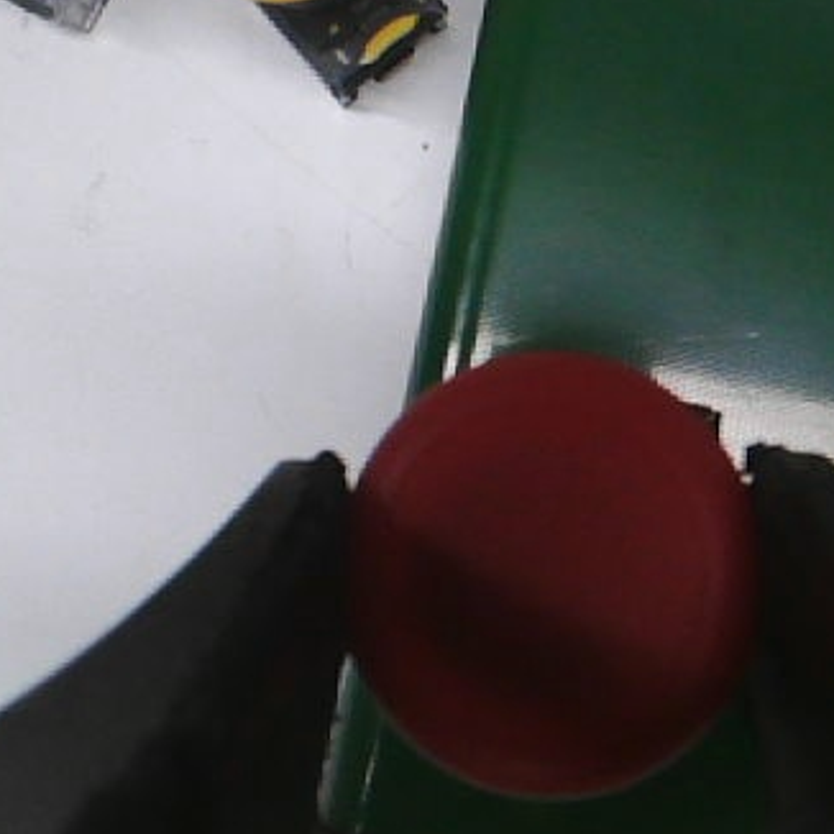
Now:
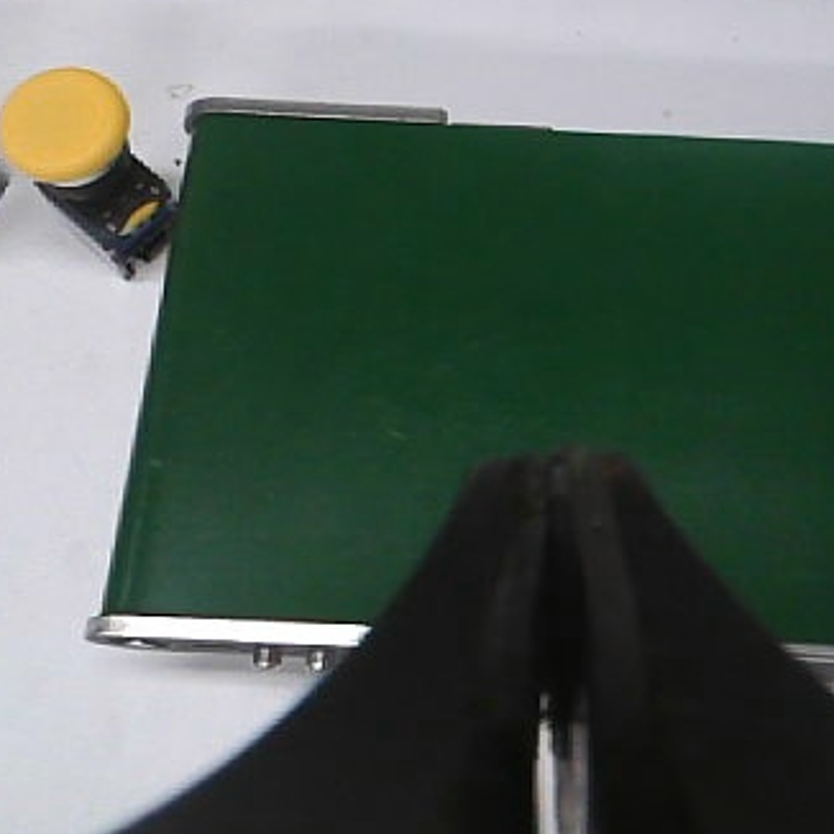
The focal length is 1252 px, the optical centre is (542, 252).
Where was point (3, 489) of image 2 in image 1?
[151, 430]
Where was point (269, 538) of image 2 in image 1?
hidden
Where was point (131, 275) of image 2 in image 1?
[353, 101]
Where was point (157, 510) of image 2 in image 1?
hidden
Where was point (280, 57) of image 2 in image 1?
out of view
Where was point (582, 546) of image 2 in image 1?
on the gripper
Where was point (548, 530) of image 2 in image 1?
on the gripper
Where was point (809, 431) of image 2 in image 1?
out of view
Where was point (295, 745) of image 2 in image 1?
on the gripper
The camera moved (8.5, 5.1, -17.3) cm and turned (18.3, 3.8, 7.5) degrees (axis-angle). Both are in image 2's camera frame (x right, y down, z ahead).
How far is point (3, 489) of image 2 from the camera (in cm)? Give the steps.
Match in image 1: (151, 430)
Lens distortion: small
With the camera's turn undone = (151, 430) rotated by (-18.3, -3.8, -7.5) degrees = (66, 948)
Shift in y = 948 − 489 = 459 px
Pixels from centre = 948 − 252 = 696 px
Depth = (focal length × move down − pixels from centre × move ahead) ÷ shift = (1252 × 5.1 − 696 × (-17.3)) ÷ 459 = (6385.2 − (-12040.8)) ÷ 459 = 18426 ÷ 459 = 40.1 cm
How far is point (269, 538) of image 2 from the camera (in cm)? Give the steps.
Match in image 1: hidden, so can't triangulate
Estimated depth ≈ 32.8 cm
